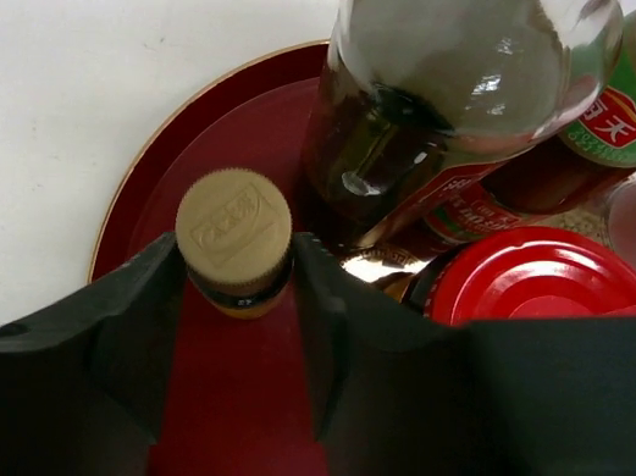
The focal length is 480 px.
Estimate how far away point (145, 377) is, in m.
0.097
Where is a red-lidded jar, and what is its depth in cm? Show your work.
Position in the image: (536, 275)
Edge pixels: (437, 278), (632, 268)
Apparent span = sqrt((632 - 437)**2 + (278 - 268)**2) = 195 px
Real span ~ 5.3 cm
Distance from the camera = focal length * real span / apparent span = 480 * 5.3 / 195 = 13.0 cm
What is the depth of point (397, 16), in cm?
10.7
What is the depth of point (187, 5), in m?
0.311
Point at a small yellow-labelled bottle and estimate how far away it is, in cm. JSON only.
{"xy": [233, 220], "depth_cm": 11.2}
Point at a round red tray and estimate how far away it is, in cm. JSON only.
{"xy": [154, 169], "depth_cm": 26.5}
